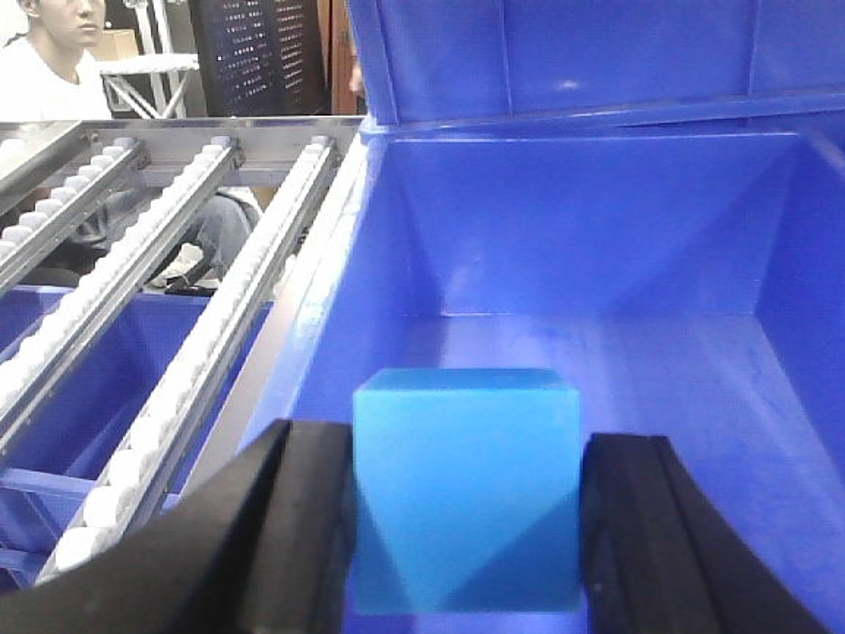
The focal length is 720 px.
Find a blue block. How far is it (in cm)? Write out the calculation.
Location: (462, 489)
Opposite edges: (467, 369), (467, 611)
Apparent size = 611 - 369 = 242 px
True size ≈ 3.8 cm
Depth = focal length * true size / apparent size = 720 * 3.8 / 242 = 11.3 cm
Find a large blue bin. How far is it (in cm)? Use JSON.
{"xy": [615, 248], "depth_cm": 61.1}
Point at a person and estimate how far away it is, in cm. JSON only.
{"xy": [53, 53], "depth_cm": 174.9}
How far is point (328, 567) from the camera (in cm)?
8.8
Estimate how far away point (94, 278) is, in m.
0.77
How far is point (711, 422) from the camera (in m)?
0.53
